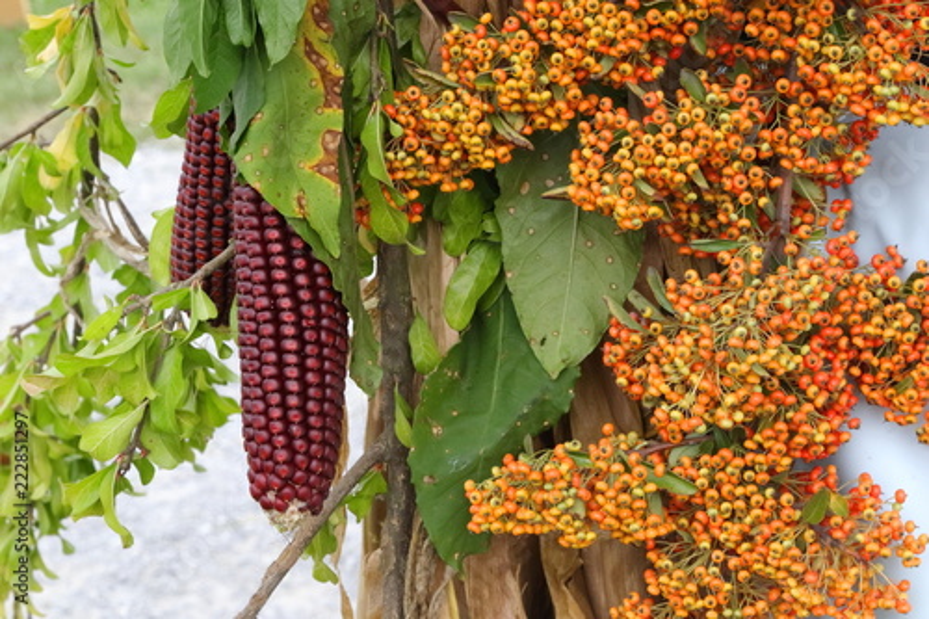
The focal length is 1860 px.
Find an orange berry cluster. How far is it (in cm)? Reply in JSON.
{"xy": [573, 493], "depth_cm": 71.6}
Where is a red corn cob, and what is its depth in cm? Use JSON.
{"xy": [288, 361], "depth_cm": 73.1}
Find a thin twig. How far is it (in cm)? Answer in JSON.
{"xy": [314, 526], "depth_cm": 77.0}
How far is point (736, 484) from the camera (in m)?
0.717
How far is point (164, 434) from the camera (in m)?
0.836
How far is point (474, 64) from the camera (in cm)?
71.8
